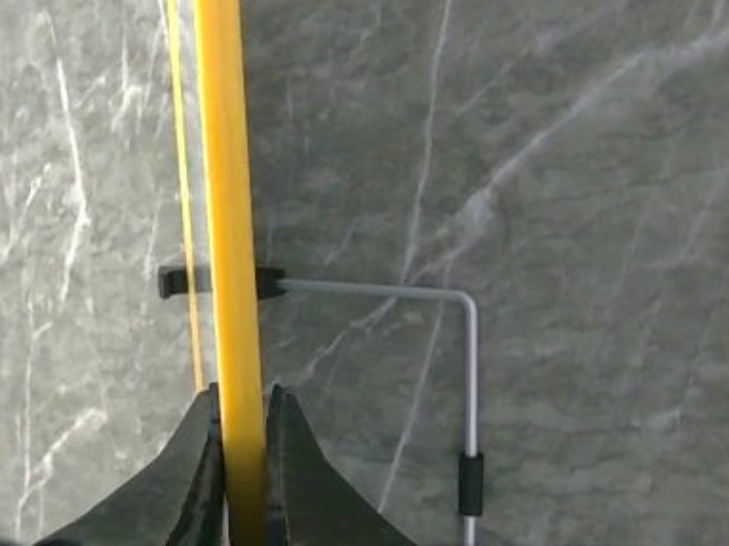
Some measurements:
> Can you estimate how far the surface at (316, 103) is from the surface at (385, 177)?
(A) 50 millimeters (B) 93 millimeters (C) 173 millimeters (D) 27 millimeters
A
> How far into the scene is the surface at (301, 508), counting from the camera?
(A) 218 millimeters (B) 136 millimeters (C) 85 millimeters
C
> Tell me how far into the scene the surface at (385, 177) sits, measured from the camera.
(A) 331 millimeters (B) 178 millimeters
A
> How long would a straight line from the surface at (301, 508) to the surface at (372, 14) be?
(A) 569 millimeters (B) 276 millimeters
B
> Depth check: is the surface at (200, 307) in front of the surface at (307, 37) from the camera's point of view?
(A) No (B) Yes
A
